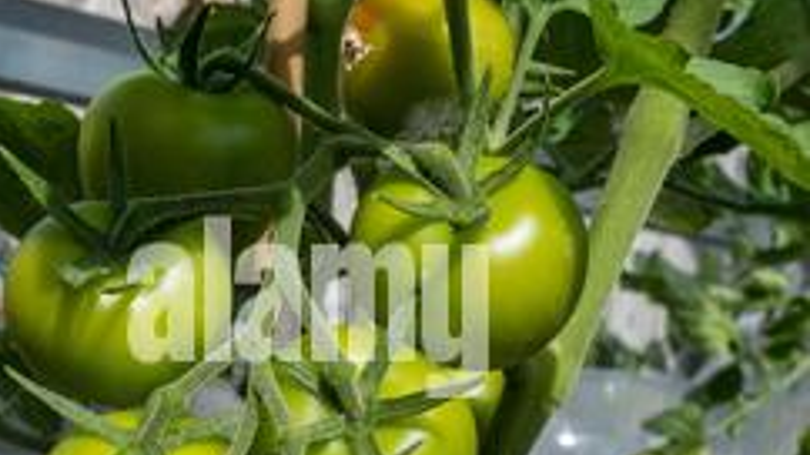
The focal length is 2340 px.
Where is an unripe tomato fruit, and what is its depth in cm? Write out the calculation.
Pixel: (513, 252)
Endpoints: (363, 199), (580, 289)
Apparent span = √((580 - 363)² + (289 - 199)²) = 235 px
Real span ≈ 6.6 cm
Depth = focal length × real span / apparent span = 2340 × 6.6 / 235 = 65.7 cm
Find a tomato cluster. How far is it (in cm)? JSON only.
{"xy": [316, 429], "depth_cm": 61.6}
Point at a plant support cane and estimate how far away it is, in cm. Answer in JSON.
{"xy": [289, 65], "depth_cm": 69.4}
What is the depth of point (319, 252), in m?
0.694
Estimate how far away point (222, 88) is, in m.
0.675
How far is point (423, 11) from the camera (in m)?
0.721
